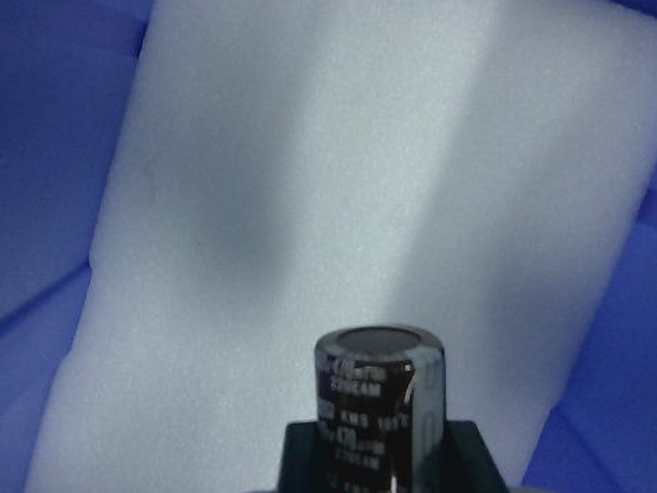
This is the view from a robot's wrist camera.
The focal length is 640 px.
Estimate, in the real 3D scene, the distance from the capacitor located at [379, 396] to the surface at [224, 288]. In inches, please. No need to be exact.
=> 5 inches
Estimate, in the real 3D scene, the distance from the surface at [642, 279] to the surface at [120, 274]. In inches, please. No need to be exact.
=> 8 inches
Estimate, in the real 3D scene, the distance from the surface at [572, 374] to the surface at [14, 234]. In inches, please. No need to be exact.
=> 8 inches
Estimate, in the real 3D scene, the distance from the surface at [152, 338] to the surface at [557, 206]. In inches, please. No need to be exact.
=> 6 inches
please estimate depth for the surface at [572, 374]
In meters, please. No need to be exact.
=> 0.26 meters
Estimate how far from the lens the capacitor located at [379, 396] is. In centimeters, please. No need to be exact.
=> 13 centimeters
